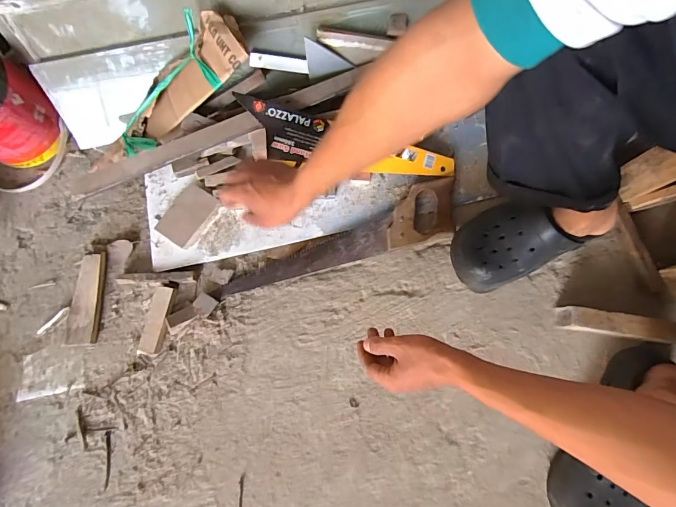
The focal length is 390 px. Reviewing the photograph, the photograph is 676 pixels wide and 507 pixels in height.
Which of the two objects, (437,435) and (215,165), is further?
(215,165)

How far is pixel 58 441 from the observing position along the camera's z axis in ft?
2.065

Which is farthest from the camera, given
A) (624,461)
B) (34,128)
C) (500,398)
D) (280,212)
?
(34,128)

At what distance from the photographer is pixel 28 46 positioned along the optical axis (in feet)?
1.905

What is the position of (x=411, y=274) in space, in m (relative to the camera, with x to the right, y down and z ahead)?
(0.124, 0.034, 0.645)

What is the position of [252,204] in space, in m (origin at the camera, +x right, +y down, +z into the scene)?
(-0.109, -0.065, 0.503)

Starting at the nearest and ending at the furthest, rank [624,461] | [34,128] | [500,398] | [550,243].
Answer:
1. [624,461]
2. [500,398]
3. [550,243]
4. [34,128]

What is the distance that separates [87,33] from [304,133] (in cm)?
35.0

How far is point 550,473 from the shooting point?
55.3cm

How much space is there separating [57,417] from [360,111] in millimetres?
658

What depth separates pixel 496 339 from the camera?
618 mm

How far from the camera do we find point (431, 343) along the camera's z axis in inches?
18.00

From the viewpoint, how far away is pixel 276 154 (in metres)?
0.601

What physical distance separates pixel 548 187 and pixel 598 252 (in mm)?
245

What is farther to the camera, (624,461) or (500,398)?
(500,398)

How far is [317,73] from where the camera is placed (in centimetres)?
62.2

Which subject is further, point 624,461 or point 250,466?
point 250,466

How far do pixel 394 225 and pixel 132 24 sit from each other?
504 millimetres

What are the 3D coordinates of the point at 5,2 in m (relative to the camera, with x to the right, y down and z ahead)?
(-0.462, -0.350, 0.535)

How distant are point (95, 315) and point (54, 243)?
0.491ft

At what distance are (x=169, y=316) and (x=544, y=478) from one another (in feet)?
2.005

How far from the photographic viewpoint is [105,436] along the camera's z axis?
628 millimetres

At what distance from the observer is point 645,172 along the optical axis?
55.0 cm
